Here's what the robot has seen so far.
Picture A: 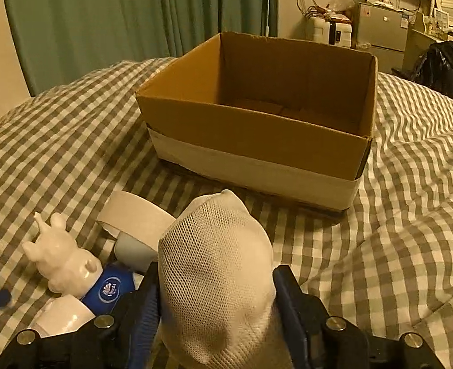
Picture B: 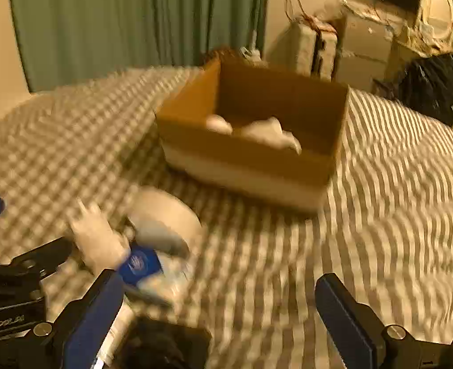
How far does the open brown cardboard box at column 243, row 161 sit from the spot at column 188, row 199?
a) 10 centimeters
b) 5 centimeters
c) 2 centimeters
a
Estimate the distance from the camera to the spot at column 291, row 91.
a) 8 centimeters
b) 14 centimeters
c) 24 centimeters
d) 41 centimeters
d
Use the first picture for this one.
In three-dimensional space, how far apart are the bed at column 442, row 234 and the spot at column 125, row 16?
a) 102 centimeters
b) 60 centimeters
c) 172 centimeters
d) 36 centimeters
c
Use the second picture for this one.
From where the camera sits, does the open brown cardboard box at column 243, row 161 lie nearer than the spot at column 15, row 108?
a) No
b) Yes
b
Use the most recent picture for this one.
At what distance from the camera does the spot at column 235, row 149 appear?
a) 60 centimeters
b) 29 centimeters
b
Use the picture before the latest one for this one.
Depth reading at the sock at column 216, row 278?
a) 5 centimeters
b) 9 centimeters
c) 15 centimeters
b
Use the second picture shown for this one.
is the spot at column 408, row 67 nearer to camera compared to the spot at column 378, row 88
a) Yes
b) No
a
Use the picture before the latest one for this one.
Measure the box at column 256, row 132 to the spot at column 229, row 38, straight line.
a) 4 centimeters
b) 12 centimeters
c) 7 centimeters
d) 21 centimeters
d
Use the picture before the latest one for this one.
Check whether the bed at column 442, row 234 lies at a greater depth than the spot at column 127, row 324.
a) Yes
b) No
a
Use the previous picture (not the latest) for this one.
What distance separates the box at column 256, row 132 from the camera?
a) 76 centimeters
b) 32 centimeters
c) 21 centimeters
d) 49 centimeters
c
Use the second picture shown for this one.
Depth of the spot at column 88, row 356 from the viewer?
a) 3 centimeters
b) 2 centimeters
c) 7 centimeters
c
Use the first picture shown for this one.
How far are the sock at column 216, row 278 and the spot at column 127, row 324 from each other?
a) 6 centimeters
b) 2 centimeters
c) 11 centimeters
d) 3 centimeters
d
